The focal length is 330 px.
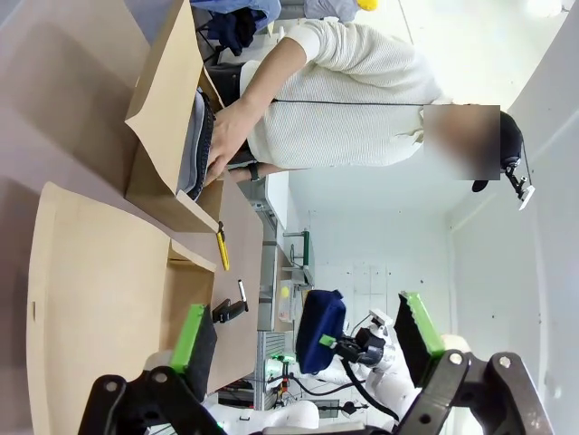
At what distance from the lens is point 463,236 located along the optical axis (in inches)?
155.47

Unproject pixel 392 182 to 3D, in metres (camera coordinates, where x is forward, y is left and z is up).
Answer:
(3.928, -1.279, 0.493)

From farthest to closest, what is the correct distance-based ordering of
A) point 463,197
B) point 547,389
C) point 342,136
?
point 463,197
point 547,389
point 342,136

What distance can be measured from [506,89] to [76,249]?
3.57 meters

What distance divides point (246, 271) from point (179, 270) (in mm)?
471

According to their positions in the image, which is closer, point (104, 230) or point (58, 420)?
point (58, 420)

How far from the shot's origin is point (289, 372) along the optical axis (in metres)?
2.05

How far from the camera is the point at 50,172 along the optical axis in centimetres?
28.9

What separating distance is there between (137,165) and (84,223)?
200 millimetres

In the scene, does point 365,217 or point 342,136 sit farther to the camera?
point 365,217

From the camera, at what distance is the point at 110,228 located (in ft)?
0.98

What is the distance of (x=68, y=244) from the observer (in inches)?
9.70

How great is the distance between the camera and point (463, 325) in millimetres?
3637

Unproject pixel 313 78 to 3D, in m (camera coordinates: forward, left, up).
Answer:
(0.785, -0.062, 0.368)

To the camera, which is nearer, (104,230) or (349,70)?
(104,230)

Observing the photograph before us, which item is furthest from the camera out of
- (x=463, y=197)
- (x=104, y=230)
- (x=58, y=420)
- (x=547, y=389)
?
(x=463, y=197)

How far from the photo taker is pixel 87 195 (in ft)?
1.16

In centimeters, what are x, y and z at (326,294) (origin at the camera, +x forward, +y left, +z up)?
(74.3, -8.5, -16.6)

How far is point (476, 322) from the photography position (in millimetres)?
3335

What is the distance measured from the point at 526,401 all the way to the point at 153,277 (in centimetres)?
37.9

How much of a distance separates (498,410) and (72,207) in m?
0.33

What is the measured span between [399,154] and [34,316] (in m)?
0.93

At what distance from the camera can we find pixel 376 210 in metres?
4.45
